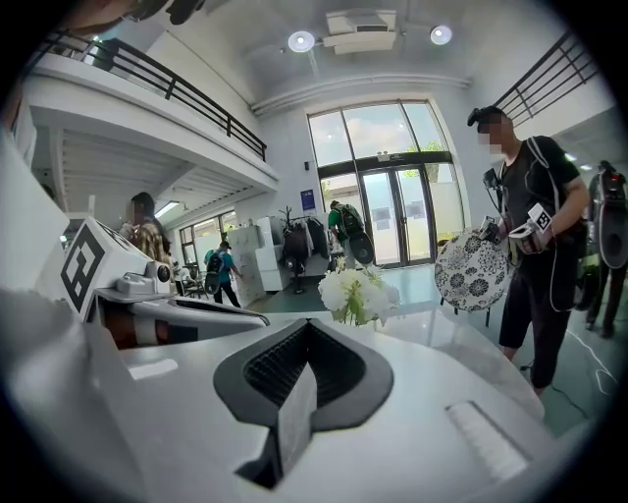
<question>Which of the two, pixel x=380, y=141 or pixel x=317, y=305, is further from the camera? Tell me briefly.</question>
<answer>Pixel x=380, y=141, by depth.</answer>
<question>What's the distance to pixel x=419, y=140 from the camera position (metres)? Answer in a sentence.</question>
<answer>I'd estimate 2.62 meters.</answer>
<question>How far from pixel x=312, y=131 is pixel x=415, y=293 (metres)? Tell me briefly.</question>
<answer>4.16 meters</answer>
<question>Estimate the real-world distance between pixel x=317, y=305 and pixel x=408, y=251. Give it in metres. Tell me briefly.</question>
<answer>2.37 meters or so.</answer>
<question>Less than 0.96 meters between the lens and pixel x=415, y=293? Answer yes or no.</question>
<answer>No.</answer>
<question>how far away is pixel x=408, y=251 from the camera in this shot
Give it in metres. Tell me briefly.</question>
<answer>About 3.00 meters from the camera.</answer>
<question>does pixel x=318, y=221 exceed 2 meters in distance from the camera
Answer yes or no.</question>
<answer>Yes.</answer>
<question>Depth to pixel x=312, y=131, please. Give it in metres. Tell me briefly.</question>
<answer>Around 3.21 meters.</answer>
